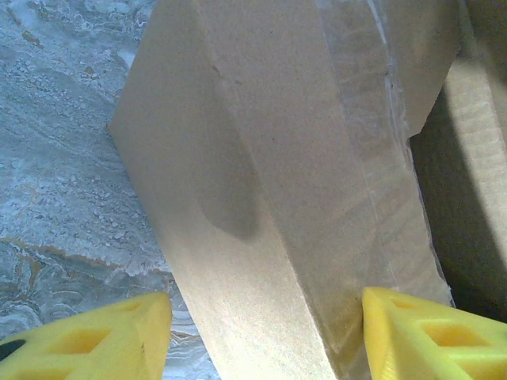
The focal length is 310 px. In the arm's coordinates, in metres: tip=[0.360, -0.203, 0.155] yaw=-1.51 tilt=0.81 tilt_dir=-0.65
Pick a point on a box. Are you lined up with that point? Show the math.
Box: at (261, 130)
Spot straight below the gripper: (143, 265)
Offset right in the picture ≈ -0.012 m, after correcting for the viewing angle (in raw pixels, the point is right of the landing spot)
Offset up in the picture ≈ 0.048 m
Picture right, in the arm's axes = (cos(yaw), sin(yaw)) = (cos(-1.51), sin(-1.51)) = (0.061, -0.998)
Picture up, in the arm's axes = (-sin(yaw), cos(yaw)) = (0.998, 0.061)
Move = offset right * picture right + offset up * picture up = -0.012 * (0.061, -0.998) + 0.048 * (0.998, 0.061) = (0.047, 0.015) m
Target = tip + move = (0.360, -0.203) + (0.047, 0.015) = (0.407, -0.188) m
Length of the move = sqrt(0.047^2 + 0.015^2) = 0.049 m
Lined up (within 0.02 m)? 0.049 >= 0.02, so no
